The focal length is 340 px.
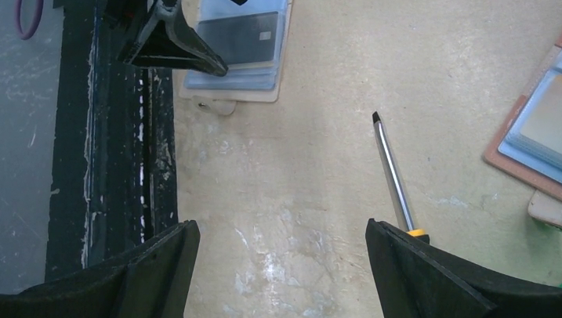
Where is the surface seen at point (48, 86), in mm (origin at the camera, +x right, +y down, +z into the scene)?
(-271, -84, 395)

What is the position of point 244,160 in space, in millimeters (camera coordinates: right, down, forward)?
(-33, 1, 311)

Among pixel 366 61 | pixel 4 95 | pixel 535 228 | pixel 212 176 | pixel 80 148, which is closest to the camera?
pixel 535 228

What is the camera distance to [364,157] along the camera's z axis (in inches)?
10.98

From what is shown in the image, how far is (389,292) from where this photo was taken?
0.377 feet

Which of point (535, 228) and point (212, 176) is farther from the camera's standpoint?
point (212, 176)

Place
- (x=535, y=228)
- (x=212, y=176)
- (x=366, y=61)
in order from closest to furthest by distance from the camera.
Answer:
(x=535, y=228)
(x=366, y=61)
(x=212, y=176)

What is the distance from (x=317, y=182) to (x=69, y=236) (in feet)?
0.835

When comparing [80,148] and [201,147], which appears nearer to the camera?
[201,147]

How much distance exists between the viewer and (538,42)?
258mm

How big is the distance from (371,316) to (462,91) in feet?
0.619

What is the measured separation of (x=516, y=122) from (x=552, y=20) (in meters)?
0.094

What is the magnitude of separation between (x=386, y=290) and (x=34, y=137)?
41.8 cm

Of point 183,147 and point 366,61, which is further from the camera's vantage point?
point 183,147

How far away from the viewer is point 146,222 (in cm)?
32.6

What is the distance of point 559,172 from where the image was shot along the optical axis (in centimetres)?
22.8

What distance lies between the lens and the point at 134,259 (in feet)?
0.304

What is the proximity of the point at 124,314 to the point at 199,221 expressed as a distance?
0.774ft

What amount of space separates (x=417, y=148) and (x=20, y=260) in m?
0.402

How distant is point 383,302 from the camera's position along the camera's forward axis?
0.403ft

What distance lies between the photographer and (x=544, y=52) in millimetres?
255

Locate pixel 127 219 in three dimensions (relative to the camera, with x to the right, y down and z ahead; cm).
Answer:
(-14.8, 5.9, 33.0)

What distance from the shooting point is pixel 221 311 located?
288 mm
